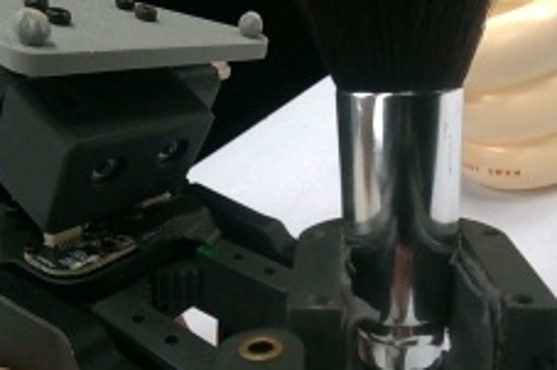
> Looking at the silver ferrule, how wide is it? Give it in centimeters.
1.9 centimetres
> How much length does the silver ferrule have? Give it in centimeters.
4.4 centimetres
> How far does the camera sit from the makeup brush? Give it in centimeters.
7.4 centimetres
